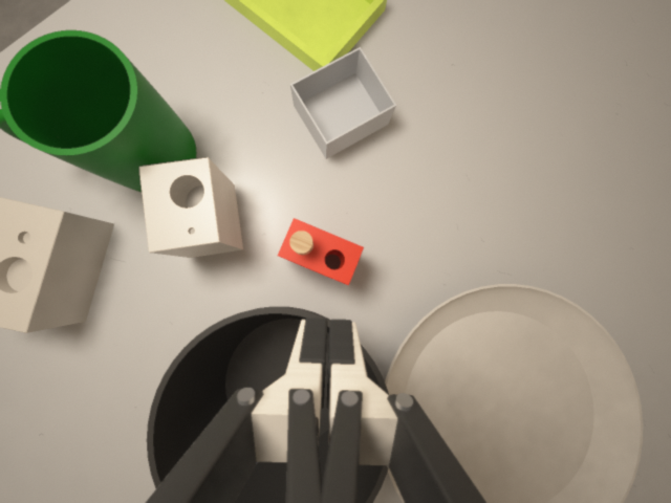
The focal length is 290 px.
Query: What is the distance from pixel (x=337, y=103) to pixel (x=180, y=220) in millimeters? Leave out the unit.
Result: 194
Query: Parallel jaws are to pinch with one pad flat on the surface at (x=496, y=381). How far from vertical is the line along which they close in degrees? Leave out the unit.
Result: 0
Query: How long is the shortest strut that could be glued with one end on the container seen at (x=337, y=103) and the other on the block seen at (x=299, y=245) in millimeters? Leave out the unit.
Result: 76
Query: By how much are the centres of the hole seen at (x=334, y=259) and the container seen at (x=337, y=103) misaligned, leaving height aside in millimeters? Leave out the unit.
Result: 153
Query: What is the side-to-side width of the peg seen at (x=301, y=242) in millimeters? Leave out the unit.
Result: 17
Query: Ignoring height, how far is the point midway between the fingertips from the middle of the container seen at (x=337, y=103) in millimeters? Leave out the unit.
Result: 193
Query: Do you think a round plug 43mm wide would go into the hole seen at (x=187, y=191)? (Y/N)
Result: N
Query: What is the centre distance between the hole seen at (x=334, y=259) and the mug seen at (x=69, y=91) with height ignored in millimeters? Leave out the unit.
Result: 207
